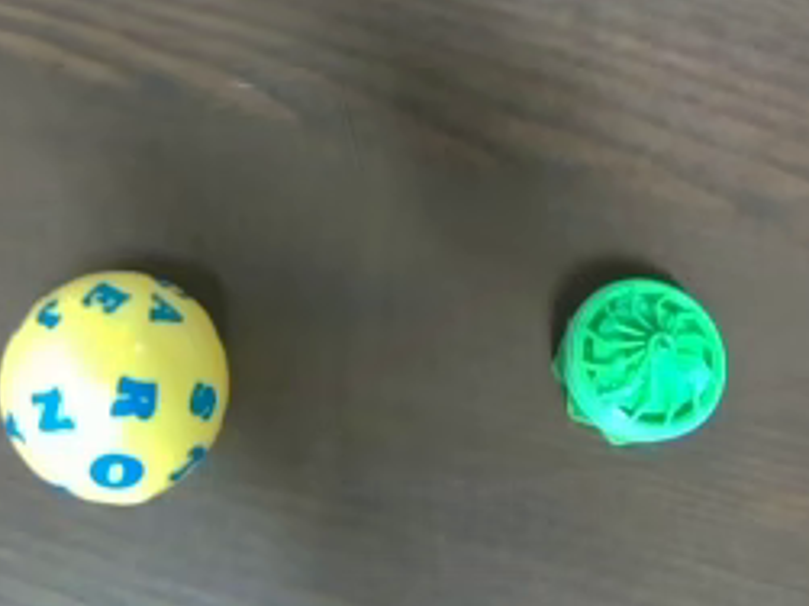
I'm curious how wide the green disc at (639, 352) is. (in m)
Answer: Approx. 0.051 m
